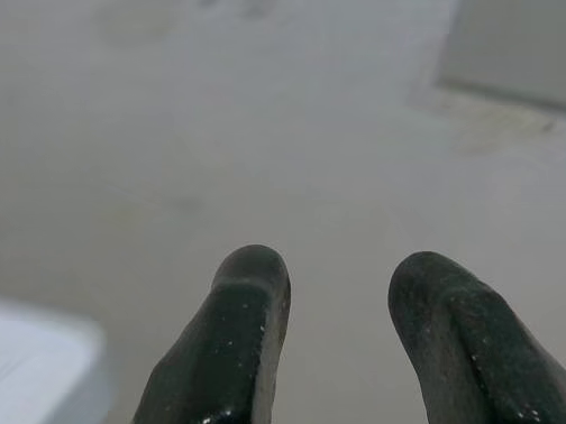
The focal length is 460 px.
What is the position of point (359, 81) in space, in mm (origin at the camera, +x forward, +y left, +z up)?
(347, -58, 99)

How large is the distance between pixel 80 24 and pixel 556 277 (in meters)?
0.448

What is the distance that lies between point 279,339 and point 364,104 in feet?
0.977

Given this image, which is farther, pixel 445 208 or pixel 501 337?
pixel 445 208

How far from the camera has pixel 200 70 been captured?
372mm

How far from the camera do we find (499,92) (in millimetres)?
327

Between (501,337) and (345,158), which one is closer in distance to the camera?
(501,337)

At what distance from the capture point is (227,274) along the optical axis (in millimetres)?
82

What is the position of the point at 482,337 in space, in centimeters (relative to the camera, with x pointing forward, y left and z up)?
(6.3, -2.9, -1.8)

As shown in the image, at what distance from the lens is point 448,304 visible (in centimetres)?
7.1

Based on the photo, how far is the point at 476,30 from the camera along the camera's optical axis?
31.3 centimetres

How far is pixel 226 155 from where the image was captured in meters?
0.400

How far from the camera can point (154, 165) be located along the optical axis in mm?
421

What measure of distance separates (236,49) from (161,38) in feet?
0.200

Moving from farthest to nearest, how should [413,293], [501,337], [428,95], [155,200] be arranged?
[155,200]
[428,95]
[413,293]
[501,337]

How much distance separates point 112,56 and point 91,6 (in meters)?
0.038

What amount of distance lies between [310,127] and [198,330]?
0.320 m

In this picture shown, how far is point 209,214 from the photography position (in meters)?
0.431

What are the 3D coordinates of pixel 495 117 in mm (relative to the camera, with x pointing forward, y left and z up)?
(335, -159, 71)

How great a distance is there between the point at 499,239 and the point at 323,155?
6.49 inches

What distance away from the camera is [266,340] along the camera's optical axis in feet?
0.222

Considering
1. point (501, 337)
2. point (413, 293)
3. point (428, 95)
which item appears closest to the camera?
point (501, 337)

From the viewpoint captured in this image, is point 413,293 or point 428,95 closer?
point 413,293
